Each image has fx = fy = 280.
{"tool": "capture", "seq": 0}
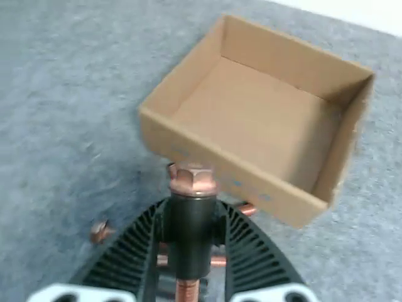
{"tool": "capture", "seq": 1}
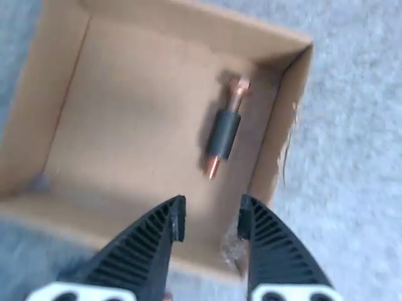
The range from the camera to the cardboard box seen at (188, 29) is 0.19 metres.
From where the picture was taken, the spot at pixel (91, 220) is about 0.18 metres away.
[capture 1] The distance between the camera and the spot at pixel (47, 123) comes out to 0.19 metres.
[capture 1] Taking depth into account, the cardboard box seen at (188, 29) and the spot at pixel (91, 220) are 0.14 metres apart.
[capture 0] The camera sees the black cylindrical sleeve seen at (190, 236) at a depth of 0.11 metres.
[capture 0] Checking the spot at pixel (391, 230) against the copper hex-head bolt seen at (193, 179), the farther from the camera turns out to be the spot at pixel (391, 230).
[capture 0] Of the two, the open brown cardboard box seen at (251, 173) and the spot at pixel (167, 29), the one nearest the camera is the open brown cardboard box seen at (251, 173).
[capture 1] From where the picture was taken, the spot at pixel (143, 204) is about 0.21 metres away.
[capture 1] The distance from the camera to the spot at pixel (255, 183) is 0.19 metres.
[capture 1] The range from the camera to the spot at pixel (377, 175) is 0.21 metres.
